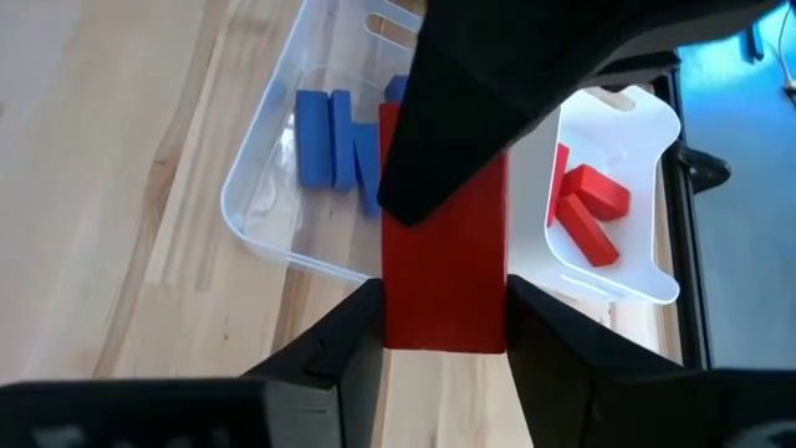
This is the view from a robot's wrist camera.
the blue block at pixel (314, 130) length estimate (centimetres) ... 8
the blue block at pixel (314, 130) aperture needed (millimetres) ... 25
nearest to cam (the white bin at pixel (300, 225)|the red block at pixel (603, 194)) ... white bin
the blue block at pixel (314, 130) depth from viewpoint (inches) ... 12
